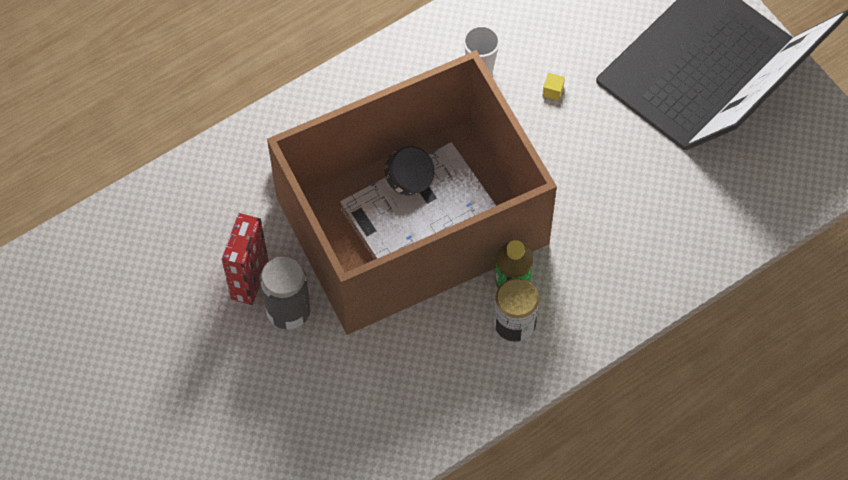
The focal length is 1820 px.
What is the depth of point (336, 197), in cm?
329.9
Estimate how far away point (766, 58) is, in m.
3.41
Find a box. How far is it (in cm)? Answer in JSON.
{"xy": [245, 258], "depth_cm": 306.3}
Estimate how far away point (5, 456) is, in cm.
308.7
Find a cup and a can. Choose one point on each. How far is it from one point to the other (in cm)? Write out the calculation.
Cup: pixel (483, 44), depth ≈ 337.5 cm
Can: pixel (409, 170), depth ≈ 323.4 cm
Difference across the image ≈ 27.4 cm
Depth difference = 337.5 - 323.4 = 14.1 cm
Total distance = √(difference across the image² + depth difference²) = √(27.4² + 14.1²) = 30.8 cm
